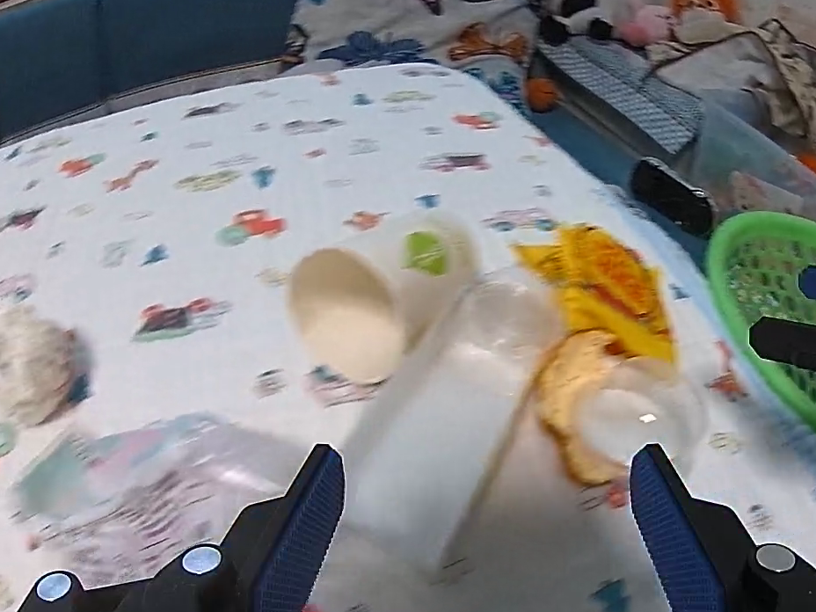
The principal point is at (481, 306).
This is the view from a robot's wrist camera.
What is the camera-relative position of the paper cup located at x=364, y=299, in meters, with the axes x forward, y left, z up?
(0.265, 0.059, 0.008)
